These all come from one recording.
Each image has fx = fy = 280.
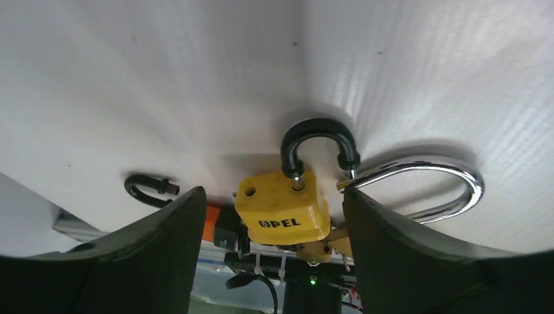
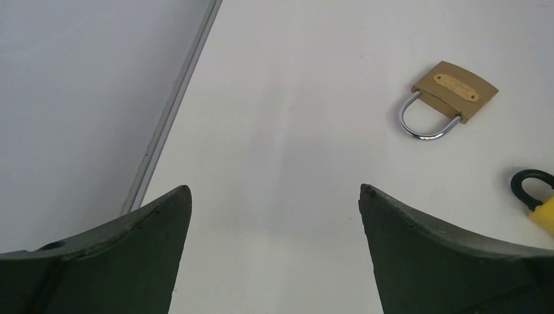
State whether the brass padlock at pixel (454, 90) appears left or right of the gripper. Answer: right
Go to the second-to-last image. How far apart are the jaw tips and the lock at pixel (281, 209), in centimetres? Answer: approx 1.1 cm
